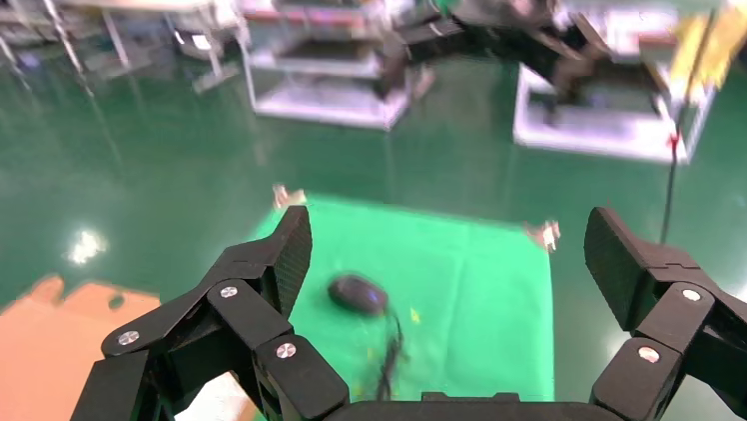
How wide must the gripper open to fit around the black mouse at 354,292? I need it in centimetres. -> That'd be about 5.2 centimetres.
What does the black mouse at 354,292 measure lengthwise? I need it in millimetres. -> Roughly 96 millimetres at its longest.
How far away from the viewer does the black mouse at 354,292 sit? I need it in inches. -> About 26.7 inches from the camera.
